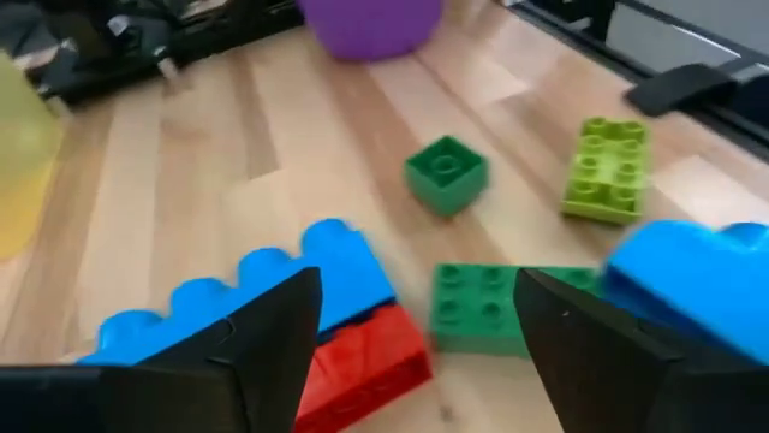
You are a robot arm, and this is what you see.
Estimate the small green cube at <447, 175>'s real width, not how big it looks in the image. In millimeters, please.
~37 mm
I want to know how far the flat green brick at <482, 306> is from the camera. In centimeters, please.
~15.0 cm
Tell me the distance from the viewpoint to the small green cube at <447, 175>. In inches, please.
~7.8 in
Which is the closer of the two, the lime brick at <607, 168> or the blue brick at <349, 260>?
the blue brick
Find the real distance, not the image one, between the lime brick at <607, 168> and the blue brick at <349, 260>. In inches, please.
~5.1 in
